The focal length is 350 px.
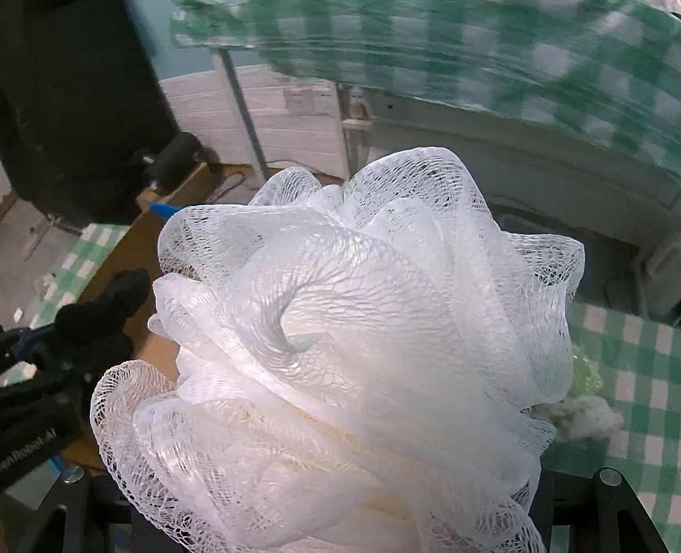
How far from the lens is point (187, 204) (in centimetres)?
107.1

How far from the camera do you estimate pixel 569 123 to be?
25.9 centimetres

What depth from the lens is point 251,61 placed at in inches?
31.22

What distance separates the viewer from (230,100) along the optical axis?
1.580 ft

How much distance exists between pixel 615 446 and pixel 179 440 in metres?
0.403

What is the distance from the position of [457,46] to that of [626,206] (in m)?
0.726

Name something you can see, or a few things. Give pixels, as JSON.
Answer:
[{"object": "white mesh bath pouf", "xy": [351, 377]}]

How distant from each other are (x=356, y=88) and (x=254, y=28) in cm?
49.4

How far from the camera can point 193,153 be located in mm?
1049

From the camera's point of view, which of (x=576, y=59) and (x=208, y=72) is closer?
(x=576, y=59)

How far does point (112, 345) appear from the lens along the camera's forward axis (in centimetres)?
15.0

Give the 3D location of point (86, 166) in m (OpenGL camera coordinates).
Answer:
(-0.764, 0.349, -0.801)

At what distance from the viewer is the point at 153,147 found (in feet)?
3.377

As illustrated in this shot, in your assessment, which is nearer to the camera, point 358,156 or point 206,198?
point 358,156

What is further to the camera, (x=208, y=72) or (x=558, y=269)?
(x=208, y=72)

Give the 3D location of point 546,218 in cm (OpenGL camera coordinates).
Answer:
(57.1, 17.2, -83.3)

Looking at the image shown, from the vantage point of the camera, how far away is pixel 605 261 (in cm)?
76.8

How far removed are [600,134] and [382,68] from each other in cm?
23.2
